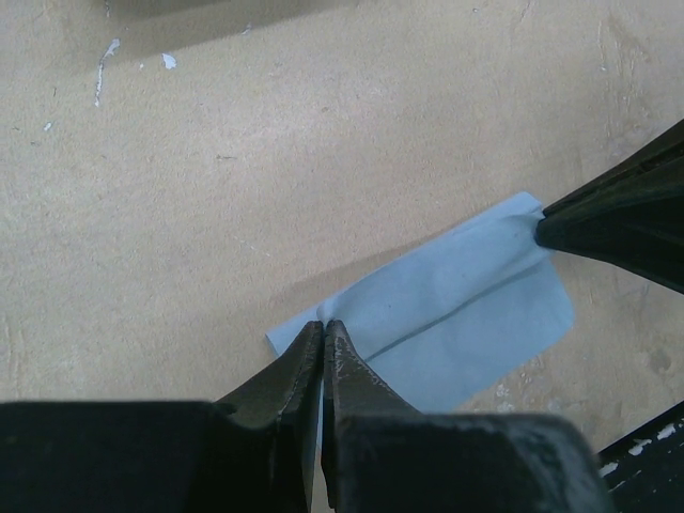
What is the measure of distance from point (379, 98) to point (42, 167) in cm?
14.2

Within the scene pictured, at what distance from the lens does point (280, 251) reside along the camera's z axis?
17.2 centimetres

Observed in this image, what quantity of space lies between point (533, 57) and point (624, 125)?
6.3cm

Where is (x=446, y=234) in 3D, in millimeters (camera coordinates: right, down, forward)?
(45, -12, 191)

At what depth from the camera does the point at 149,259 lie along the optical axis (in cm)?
16.0

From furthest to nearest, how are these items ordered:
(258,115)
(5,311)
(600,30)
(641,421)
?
(600,30) → (641,421) → (258,115) → (5,311)

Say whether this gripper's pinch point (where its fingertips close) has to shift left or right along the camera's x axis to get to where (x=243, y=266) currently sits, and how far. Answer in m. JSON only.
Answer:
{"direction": "left", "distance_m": 0.034}

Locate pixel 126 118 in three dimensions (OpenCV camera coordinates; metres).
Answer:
(-0.089, -0.057, 0.165)

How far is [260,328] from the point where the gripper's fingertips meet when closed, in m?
0.03

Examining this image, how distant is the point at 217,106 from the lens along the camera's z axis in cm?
17.5

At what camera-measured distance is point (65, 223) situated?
15.5 centimetres

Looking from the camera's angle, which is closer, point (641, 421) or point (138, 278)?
point (138, 278)

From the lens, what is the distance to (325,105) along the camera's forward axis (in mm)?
186

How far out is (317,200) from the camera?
0.18 m

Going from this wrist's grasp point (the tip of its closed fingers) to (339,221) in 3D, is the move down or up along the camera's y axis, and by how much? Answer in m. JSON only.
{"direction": "up", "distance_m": 0.041}

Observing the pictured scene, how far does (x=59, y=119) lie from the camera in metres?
0.16

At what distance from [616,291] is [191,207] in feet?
0.68

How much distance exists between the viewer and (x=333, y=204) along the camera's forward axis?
0.592 feet

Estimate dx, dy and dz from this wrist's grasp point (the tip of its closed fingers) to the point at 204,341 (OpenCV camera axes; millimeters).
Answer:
(-47, 7, 12)

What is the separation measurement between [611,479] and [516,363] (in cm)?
7.0

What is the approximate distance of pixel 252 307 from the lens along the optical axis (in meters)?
0.17

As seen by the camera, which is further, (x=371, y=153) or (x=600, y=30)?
(x=600, y=30)

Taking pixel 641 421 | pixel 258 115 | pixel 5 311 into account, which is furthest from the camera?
pixel 641 421

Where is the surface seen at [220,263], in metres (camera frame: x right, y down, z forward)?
(-0.051, 0.001, 0.166)

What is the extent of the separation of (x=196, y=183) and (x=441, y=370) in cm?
13.0

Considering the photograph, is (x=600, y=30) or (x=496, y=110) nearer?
(x=496, y=110)

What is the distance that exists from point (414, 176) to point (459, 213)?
2.7 centimetres
